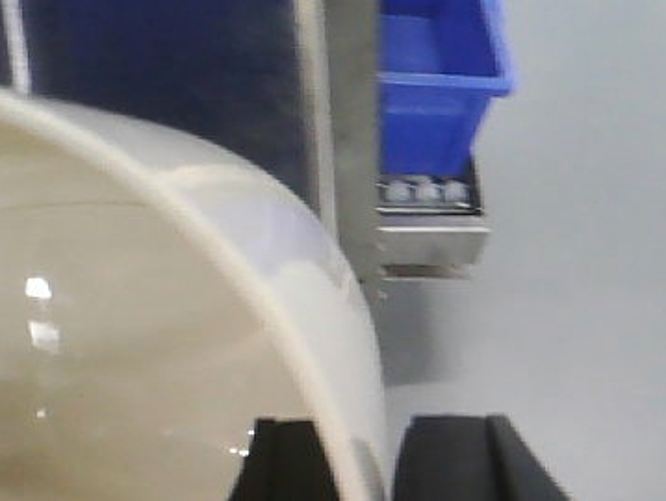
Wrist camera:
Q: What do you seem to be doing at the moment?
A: I seem to be gripping a white round container by its rim.
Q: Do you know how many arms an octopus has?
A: An octopus has eight arms.
Q: distance from camera to the point at (640, 171), in inches? Answer in JSON.
A: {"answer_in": 55.3}
Q: Need depth of the point at pixel (67, 377) from the camera. (Unit: inches) Answer in JSON.
A: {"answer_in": 7.1}
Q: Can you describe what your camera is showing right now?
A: A big, glossy white round container fills the left side of the view, with two dark gripper fingers at its rim. Beyond it are a dark blue surface with a metal edge, a blue plastic bin at the top, and a plain grey area on the right.
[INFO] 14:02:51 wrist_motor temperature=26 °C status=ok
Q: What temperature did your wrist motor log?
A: 26 °C
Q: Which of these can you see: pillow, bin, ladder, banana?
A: Bin
Q: Estimate how far from the lens the point at (362, 442) is. (Unit: inches) Answer in JSON.
A: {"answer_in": 3.8}
Q: What depth would a depth sensor at the camera report for the point at (551, 177), in inches? Answer in JSON.
A: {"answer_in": 55.2}
